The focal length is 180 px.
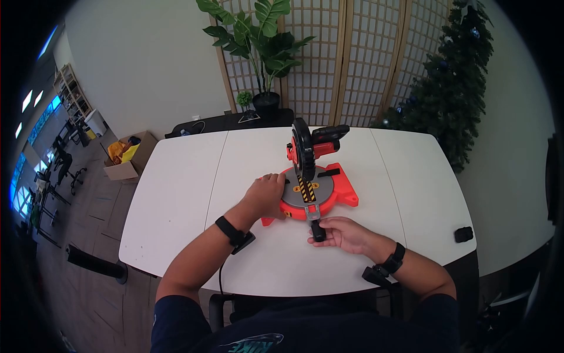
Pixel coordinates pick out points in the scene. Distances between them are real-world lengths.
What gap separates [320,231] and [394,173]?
0.39 metres

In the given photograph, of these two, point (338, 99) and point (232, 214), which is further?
point (338, 99)

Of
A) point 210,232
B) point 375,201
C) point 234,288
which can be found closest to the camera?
point 210,232

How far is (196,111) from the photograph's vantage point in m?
1.33

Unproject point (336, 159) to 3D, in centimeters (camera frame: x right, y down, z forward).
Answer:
(17.4, -6.9, 60.1)

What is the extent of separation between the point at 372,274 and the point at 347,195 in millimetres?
211

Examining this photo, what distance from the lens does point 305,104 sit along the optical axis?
1267 millimetres

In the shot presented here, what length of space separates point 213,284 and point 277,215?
24.5 cm

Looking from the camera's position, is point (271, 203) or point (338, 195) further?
point (338, 195)

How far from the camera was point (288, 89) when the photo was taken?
3.809ft

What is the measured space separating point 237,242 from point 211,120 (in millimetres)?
1192

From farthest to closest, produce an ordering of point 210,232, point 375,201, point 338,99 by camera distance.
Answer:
point 338,99
point 375,201
point 210,232

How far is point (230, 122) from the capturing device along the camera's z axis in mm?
1224

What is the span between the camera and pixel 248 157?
0.69 meters

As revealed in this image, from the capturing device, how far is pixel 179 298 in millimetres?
216

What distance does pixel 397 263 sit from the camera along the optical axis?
0.29m

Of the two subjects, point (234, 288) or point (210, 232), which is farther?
point (234, 288)

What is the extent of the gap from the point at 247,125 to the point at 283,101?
0.32 metres

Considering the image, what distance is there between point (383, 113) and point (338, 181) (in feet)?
3.61

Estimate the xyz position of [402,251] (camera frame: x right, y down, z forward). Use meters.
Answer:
(0.246, 0.152, 0.299)

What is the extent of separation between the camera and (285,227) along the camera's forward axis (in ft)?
1.61

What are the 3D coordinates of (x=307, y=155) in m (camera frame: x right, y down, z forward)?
(0.041, -0.046, 0.341)

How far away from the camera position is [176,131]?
125.7 centimetres
